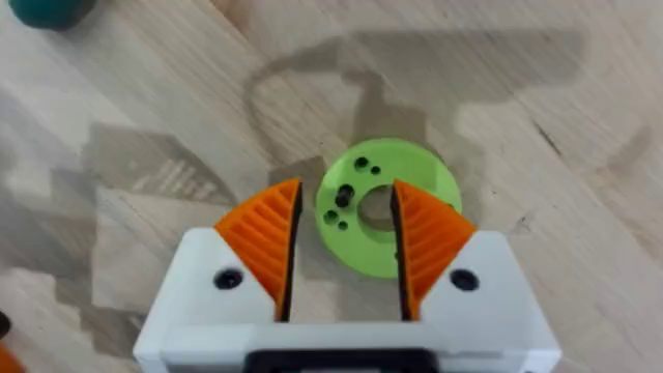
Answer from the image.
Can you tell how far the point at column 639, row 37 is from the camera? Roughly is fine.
21 centimetres.

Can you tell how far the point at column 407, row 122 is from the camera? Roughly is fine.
23 centimetres.

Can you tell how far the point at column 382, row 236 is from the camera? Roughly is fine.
24 centimetres.

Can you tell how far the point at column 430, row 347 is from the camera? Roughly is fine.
10 centimetres.

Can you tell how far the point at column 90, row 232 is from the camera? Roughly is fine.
26 centimetres.

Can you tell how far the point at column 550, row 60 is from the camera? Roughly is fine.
22 centimetres.

